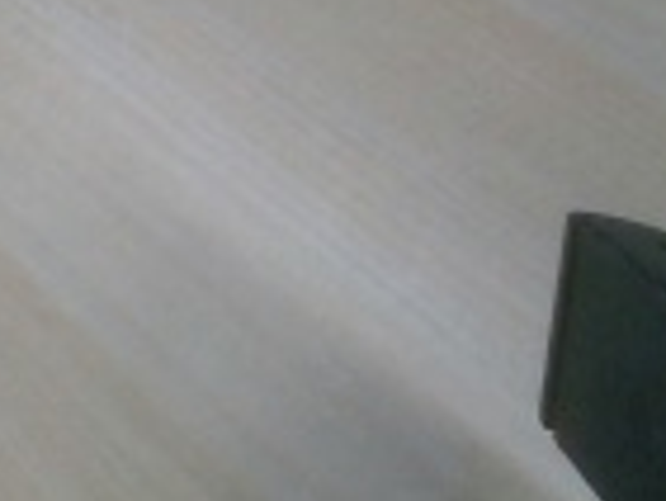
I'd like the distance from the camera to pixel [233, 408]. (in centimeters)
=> Around 14.2 cm
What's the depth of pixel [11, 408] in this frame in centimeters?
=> Around 14.2 cm
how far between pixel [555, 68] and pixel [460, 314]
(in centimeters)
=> Around 4.3 cm
